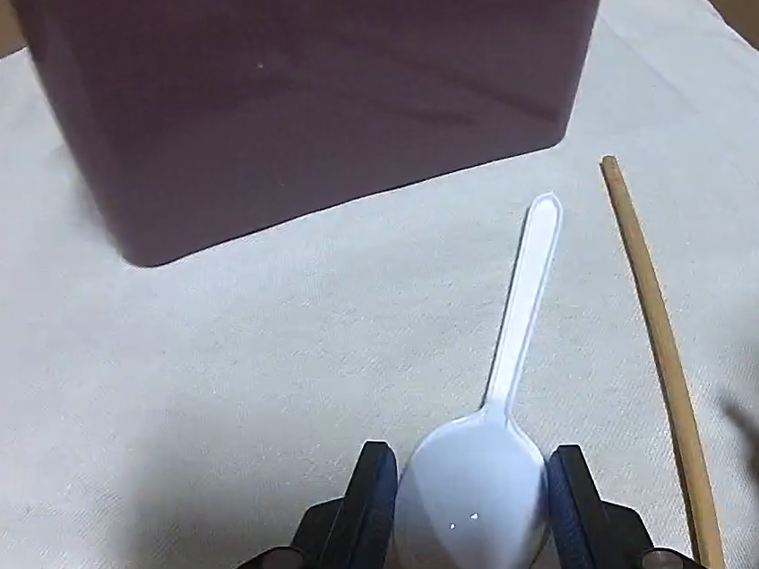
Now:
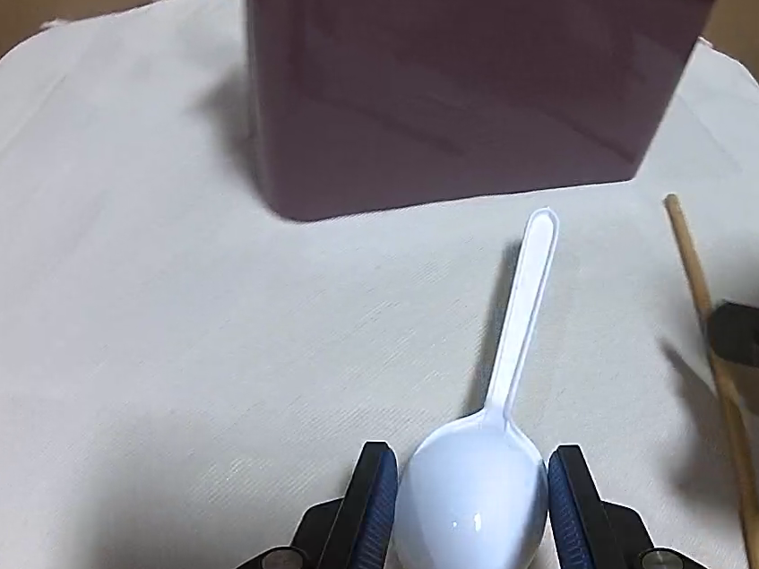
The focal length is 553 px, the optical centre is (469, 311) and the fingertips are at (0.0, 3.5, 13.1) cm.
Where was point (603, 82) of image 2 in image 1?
[503, 30]
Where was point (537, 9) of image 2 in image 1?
out of view
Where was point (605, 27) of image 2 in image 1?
out of view
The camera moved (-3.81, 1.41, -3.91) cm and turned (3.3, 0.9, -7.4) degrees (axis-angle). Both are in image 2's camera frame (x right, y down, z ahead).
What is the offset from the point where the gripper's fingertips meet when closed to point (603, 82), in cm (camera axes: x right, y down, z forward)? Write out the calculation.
Match in image 1: (503, 30)
Lens distortion: too large to triangulate
Estimated depth ≈ 19.9 cm
Right of the camera ≈ 5.3 cm
Down from the camera ≈ -9.0 cm
Offset = (right, down, depth) - fingertips = (5.3, -9.0, 19.9) - (0.0, 3.5, 13.1) = (5.3, -12.5, 6.8) cm
If I closed now, would that point be between the fingertips? no
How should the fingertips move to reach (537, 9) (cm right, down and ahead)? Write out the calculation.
Match in image 1: out of view, so can't triangulate
Estimated depth ≈ 16.2 cm
Right of the camera ≈ 2.2 cm
Down from the camera ≈ -10.0 cm
Offset = (right, down, depth) - fingertips = (2.2, -10.0, 16.2) - (0.0, 3.5, 13.1) = (2.2, -13.5, 3.1) cm
If I closed now, would that point be between the fingertips? no
